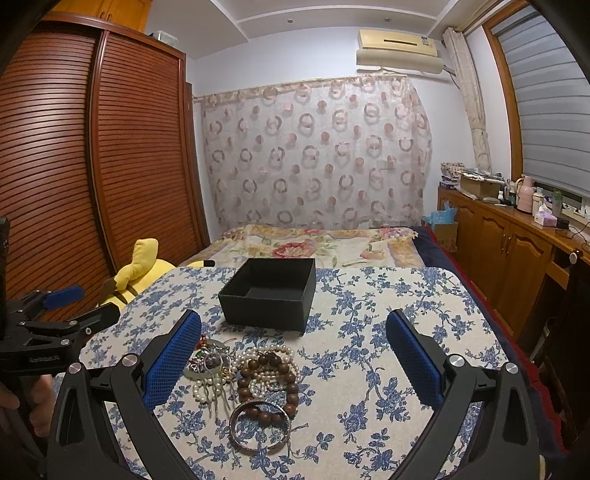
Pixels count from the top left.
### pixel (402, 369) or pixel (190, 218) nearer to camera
pixel (402, 369)

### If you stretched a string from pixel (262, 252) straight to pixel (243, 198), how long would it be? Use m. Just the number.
1.18

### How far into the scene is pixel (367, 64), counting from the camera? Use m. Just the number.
1.55

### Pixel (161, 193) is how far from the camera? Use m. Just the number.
1.09

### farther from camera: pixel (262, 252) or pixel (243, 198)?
pixel (243, 198)

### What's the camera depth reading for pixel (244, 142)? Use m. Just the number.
2.08

